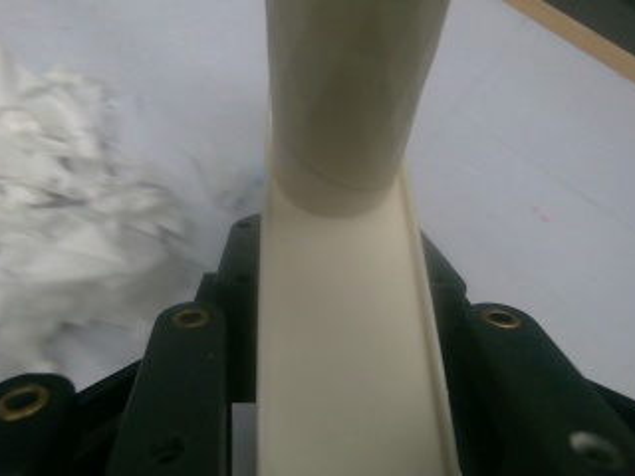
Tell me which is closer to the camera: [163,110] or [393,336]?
[393,336]

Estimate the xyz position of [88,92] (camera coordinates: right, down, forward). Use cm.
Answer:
(-9.6, -6.1, 17.4)

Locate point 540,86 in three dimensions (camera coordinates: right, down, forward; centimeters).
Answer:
(14.2, -9.7, 28.5)

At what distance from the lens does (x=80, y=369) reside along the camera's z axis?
0.122 meters

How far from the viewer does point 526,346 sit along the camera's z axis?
0.222 feet

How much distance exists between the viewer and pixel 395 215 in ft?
0.297

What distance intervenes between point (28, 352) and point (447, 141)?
0.204m

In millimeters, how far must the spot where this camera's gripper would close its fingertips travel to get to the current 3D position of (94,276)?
78

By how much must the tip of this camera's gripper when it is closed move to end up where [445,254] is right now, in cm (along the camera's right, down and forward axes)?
(5.4, 0.1, 7.6)

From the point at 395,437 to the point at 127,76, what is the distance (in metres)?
0.184

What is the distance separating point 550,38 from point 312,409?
0.353m

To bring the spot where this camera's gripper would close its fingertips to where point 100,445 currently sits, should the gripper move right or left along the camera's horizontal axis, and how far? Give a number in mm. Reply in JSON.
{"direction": "left", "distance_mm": 33}

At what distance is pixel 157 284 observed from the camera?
0.467 feet

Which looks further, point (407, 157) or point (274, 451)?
point (407, 157)

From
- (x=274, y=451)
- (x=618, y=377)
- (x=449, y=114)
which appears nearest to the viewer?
(x=274, y=451)

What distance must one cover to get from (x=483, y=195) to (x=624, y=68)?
25.9 cm

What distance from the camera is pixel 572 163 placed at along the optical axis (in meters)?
0.251

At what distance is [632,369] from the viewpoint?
187mm

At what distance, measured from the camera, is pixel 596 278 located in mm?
209

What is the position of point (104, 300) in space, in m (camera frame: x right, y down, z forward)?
(-0.069, 0.020, 0.134)

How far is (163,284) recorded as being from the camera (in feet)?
0.469

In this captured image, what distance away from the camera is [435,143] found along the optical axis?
224 millimetres

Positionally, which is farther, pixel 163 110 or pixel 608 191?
pixel 608 191

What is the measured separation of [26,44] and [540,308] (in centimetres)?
24.8

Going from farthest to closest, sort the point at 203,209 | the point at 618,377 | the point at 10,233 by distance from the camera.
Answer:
the point at 618,377 → the point at 203,209 → the point at 10,233

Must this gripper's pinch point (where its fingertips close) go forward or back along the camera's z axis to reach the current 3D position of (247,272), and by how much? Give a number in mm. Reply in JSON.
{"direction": "back", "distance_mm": 27}

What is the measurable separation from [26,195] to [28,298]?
0.039m
